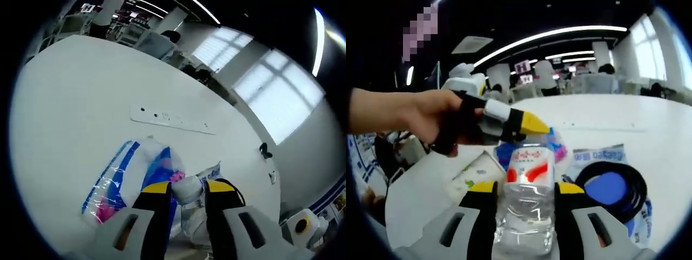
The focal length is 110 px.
In camera coordinates, the spot at pixel (192, 35) has a depth of 375.6 centimetres.
Between the packet seen at (127, 175) and the flat white strip seen at (173, 119), the one more in the foreground is the packet.
In the real scene, the flat white strip seen at (173, 119) and the packet seen at (127, 175) are separated by 18.8 centimetres, point to point.
From the lens, the spot at pixel (118, 192) is about 10.8 centimetres away.
Between the spot at pixel (166, 79) and the spot at pixel (210, 176), the more distant from the lens is the spot at pixel (166, 79).
The distance from the spot at pixel (166, 79) to the spot at pixel (229, 62) is 299.7 centimetres.
The distance between the lens and the spot at pixel (229, 62) is 254.0 centimetres.
